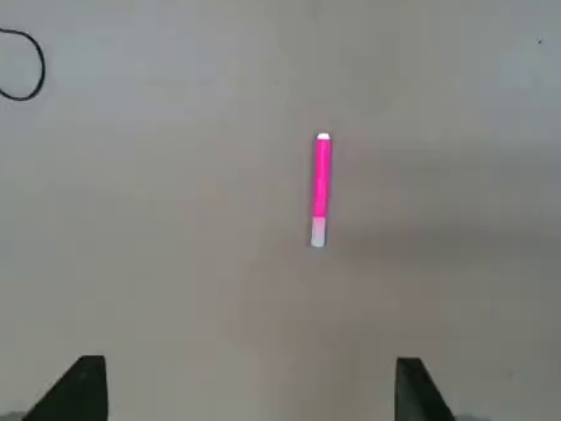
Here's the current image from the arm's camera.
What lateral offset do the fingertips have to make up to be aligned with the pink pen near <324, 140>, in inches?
right 2.0
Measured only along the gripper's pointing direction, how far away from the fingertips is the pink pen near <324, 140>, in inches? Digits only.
16.6
